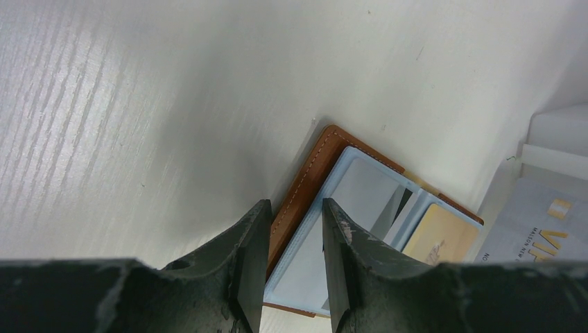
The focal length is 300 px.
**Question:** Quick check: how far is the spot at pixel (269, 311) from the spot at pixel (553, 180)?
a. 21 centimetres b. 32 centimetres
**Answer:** a

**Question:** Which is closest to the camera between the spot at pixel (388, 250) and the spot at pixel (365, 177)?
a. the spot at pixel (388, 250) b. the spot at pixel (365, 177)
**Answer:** a

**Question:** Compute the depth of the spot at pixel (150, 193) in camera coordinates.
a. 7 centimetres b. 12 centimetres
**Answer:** b

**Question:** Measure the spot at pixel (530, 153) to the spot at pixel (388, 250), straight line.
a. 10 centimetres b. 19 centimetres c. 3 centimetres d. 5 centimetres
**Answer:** b

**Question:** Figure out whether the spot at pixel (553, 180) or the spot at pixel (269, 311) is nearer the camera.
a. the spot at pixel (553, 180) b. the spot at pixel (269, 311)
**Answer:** b

